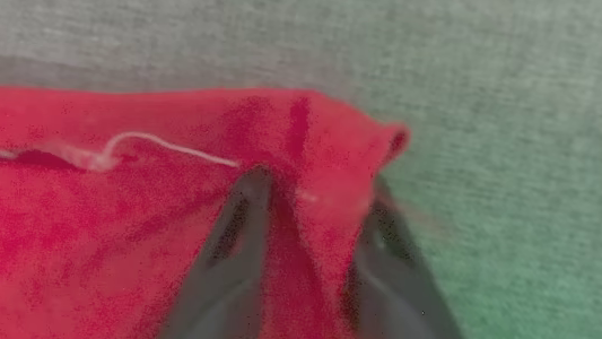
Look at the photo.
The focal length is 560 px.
how far apart pixel <445, 113> and pixel <41, 90>
(in cm) A rough figure will do.
Answer: 7 cm.
is the camera less than 5 cm away from pixel <218, 200>
Answer: Nope.
Range to pixel <445, 113>? (in cm) A rough figure will do.
Answer: 11 cm.
What's the distance to pixel <185, 88> from the camera position? (in cm) A rough figure will do.
Answer: 11 cm.
I want to know how far pixel <422, 206> is from pixel <185, 88>. (in cm) A rough figure will do.
Answer: 5 cm.
How far is pixel <61, 124> located from pixel <495, 17>? (in cm) A rough figure will do.
Answer: 8 cm.
